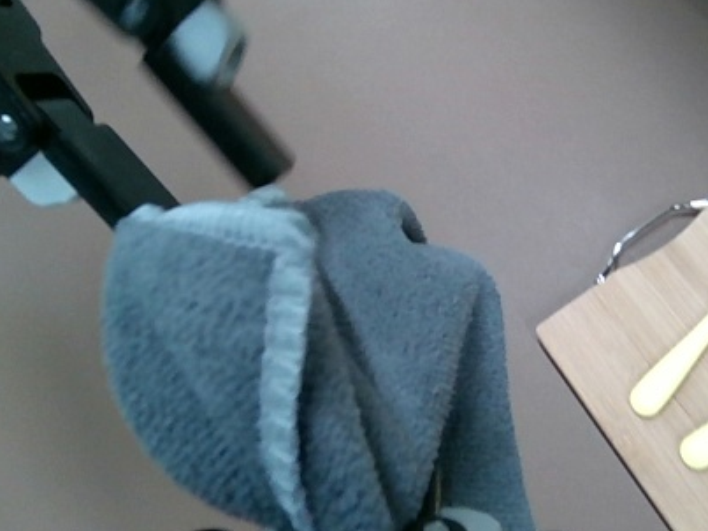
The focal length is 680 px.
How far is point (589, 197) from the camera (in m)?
0.558
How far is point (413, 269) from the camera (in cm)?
14.7
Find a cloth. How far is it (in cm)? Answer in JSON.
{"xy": [306, 356], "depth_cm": 11.9}
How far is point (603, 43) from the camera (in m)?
0.606
